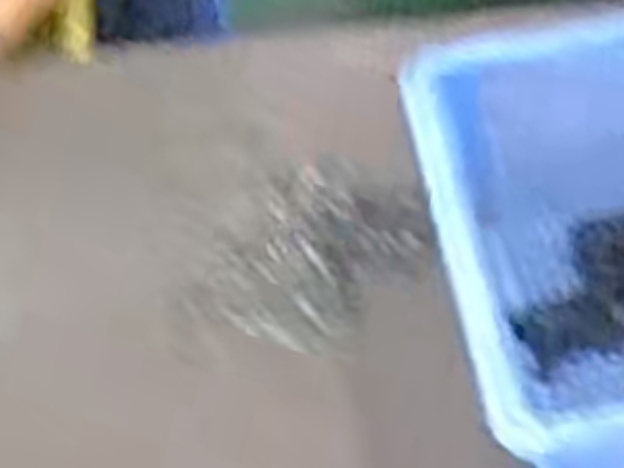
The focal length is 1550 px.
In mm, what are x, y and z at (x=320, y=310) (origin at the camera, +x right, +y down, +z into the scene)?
(4, 39, 792)

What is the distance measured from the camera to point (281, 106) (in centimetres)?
90.4

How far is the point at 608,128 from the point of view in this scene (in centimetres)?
78.8

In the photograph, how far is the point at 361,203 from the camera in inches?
33.38

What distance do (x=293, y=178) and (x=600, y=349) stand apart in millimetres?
203

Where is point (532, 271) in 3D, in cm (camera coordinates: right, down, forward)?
(11.1, 1.9, 77.8)

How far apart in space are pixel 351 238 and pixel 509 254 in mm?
91

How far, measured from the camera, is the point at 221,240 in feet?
2.779

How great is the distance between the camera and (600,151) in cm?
79.3

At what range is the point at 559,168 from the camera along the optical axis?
31.16 inches

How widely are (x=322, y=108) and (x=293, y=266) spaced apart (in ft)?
0.411

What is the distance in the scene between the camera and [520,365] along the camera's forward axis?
779 millimetres

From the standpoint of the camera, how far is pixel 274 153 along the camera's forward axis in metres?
0.871

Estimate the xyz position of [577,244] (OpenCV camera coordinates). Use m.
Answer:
(0.137, 0.005, 0.795)

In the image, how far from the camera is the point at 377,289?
796 millimetres

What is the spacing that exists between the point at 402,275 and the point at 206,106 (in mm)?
175
